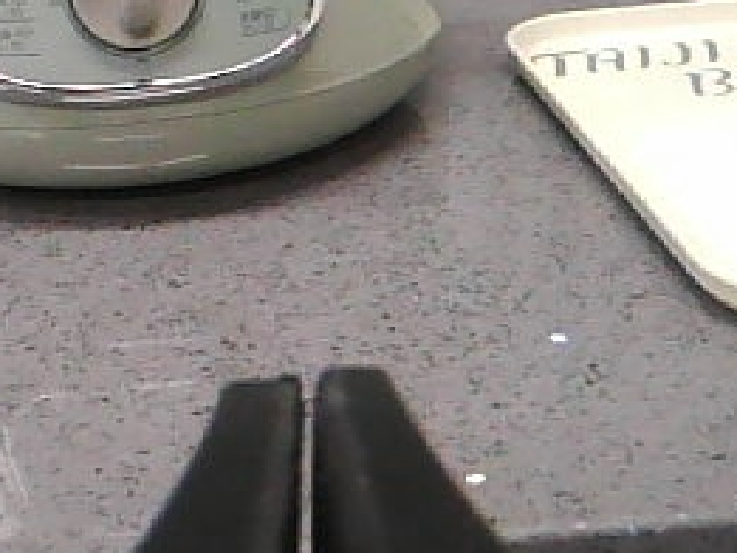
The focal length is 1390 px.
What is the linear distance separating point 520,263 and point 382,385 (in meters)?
0.314

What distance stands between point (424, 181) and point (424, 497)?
0.388 meters

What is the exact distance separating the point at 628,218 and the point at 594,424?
0.117 m

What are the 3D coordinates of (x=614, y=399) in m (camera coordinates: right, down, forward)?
(0.061, 0.030, 0.359)

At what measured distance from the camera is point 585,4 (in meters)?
0.668

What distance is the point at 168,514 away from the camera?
0.094 m

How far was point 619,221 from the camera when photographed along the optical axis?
447 millimetres

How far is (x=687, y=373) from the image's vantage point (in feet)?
1.210

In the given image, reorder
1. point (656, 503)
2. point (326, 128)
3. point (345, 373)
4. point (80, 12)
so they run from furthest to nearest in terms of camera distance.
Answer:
point (326, 128) → point (80, 12) → point (656, 503) → point (345, 373)

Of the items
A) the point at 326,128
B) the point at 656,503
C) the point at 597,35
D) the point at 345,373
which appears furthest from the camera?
the point at 597,35

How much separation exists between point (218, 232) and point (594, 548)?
179 mm

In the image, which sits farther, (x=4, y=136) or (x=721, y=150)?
(x=721, y=150)

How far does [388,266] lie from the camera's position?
42.6cm

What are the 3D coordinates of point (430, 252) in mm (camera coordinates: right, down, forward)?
(19, -7, 433)

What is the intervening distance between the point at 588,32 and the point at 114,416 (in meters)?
0.326

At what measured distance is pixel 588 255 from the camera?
42.7 cm

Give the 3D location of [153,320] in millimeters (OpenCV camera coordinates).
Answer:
(-61, 13, 401)

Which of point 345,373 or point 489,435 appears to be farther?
point 489,435

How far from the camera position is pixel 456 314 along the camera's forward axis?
398mm

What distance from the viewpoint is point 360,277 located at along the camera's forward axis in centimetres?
41.9

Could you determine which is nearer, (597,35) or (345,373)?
(345,373)

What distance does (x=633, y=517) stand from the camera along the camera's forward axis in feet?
1.044

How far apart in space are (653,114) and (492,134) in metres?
0.060
